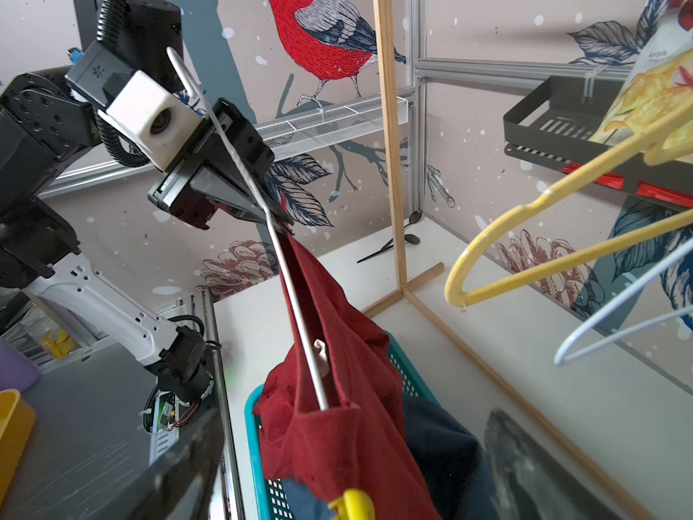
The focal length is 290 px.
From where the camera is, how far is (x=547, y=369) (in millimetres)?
538

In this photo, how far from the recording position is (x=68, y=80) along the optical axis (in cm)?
16.2

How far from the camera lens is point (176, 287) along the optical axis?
2.704 feet

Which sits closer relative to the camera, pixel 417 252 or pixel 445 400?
pixel 445 400

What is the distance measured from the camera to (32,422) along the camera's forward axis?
1.992 ft

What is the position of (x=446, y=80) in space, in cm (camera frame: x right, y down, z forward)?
(26.1, -43.5, 75.1)

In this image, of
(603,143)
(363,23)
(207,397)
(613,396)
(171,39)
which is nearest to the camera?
(171,39)

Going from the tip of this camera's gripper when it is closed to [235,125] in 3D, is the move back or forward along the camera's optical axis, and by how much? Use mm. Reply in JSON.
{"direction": "forward", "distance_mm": 160}

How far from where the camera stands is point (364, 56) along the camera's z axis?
746 millimetres

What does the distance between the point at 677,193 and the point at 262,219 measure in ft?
1.50

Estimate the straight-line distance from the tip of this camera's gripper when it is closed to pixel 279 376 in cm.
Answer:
41.8

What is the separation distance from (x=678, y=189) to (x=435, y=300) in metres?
0.45

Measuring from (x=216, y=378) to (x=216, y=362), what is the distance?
3.9 centimetres

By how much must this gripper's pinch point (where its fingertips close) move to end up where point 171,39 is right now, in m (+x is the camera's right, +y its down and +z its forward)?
(-0.147, -0.219, 0.146)

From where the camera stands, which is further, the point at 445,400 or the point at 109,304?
the point at 445,400

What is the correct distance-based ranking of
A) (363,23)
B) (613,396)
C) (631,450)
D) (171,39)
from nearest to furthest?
(171,39) < (631,450) < (613,396) < (363,23)

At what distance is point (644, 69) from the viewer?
13.94 inches

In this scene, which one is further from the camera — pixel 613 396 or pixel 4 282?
pixel 613 396

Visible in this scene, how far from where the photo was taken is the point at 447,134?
0.82 metres

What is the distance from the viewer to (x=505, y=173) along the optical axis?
707 mm

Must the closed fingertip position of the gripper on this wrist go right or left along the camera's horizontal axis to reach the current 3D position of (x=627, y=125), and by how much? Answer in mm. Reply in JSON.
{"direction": "right", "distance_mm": 343}

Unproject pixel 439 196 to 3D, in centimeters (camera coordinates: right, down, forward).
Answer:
(30.6, -19.6, 95.2)

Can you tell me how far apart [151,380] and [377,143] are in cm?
81.2

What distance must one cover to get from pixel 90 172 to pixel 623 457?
1.04 meters

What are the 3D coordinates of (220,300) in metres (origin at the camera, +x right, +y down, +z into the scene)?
(-0.384, 0.114, 0.900)

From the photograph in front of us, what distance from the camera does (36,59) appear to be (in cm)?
51.2

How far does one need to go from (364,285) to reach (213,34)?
61.6 cm
